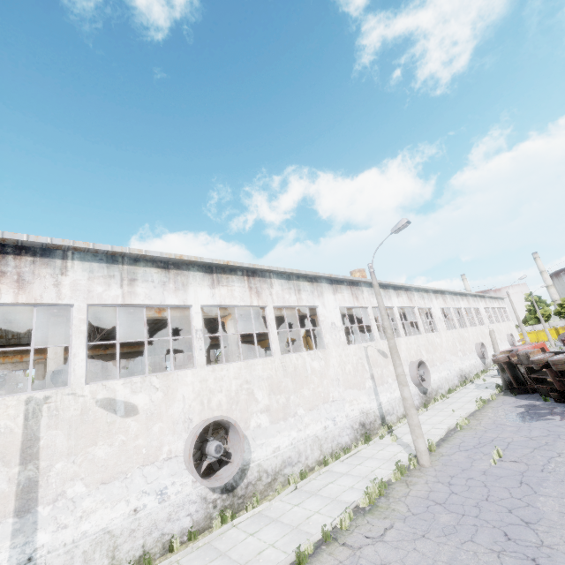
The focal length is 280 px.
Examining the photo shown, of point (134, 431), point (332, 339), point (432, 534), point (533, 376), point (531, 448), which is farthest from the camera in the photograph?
point (533, 376)

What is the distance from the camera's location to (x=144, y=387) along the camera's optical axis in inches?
388

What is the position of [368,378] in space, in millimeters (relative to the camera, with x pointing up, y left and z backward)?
(-6241, -5608, -18406)

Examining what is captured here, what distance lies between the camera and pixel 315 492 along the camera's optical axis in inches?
436

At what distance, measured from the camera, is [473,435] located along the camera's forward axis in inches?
551

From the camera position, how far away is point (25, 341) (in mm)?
21078

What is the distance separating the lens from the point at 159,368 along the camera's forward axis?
2466 centimetres

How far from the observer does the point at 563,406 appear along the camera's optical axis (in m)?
16.0

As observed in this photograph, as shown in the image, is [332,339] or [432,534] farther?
[332,339]

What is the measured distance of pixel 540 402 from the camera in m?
17.6

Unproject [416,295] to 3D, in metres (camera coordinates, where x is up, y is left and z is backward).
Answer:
(-1.26, -13.15, -27.78)

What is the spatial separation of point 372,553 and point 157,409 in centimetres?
759

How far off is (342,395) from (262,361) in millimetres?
5870

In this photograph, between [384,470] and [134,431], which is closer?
[134,431]

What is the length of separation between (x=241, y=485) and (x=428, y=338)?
2189cm

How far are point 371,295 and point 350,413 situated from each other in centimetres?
927

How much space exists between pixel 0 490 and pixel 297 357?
36.7 feet

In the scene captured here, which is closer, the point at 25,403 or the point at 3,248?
the point at 25,403

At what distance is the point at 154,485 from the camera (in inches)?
359

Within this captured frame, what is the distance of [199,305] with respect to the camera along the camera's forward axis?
40.2 feet

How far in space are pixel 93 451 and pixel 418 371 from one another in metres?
21.6

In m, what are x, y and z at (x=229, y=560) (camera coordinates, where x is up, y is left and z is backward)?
(-7.80, 1.48, -7.93)

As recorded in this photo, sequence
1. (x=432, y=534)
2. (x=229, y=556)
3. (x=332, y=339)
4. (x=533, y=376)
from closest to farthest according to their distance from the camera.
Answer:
(x=432, y=534) < (x=229, y=556) < (x=332, y=339) < (x=533, y=376)
